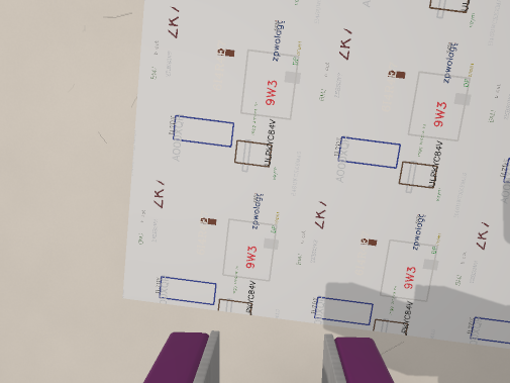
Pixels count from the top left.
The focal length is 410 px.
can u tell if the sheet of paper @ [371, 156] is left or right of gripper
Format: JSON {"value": "right"}
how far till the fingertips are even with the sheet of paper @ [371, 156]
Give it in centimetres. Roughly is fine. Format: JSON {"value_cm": 9}
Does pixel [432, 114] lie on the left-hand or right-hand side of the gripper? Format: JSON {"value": "right"}
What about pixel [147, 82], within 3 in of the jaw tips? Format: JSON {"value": false}
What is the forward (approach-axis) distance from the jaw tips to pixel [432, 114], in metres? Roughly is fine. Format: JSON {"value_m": 0.09}
